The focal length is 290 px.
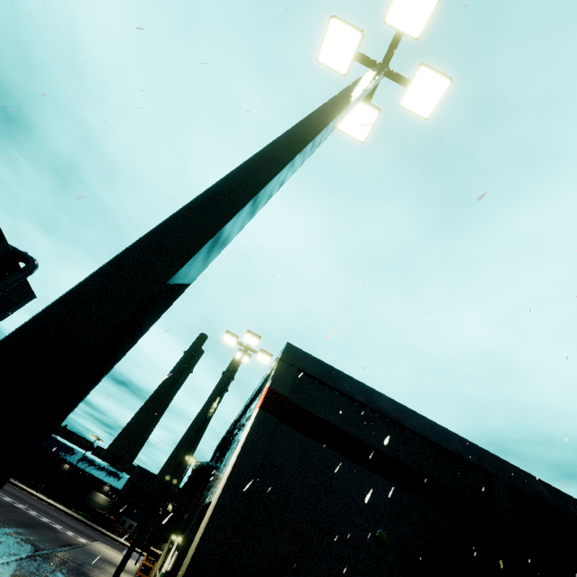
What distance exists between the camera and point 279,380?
1273 cm

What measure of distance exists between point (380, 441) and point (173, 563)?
37.6 ft

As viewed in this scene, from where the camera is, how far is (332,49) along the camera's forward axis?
536cm

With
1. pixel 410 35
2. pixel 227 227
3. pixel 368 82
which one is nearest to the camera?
pixel 227 227

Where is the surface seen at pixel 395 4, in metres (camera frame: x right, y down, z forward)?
(1.74, -4.64, 4.71)

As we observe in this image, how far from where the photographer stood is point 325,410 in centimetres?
1278

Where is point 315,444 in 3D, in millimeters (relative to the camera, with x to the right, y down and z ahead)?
(1081, 6358, 11727)

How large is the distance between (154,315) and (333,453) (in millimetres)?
12876

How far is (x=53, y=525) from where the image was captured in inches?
1102

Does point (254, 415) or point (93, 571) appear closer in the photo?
point (254, 415)

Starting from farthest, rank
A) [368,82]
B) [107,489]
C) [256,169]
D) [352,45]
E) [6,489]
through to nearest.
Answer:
1. [107,489]
2. [6,489]
3. [352,45]
4. [368,82]
5. [256,169]

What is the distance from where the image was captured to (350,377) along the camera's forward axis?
45.8 feet

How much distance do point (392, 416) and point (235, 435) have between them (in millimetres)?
10587

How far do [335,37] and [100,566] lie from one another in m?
30.7

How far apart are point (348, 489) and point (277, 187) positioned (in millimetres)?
12815

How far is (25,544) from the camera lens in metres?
16.6

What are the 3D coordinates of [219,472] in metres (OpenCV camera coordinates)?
(-3.65, 9.75, 15.25)

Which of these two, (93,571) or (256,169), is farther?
(93,571)

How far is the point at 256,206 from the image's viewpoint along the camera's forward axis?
1.45 m

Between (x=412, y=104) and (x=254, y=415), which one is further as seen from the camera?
(x=254, y=415)

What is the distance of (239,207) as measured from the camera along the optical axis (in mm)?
1241

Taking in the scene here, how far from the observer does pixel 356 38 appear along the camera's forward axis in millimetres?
5145

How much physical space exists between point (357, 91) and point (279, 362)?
11.5m
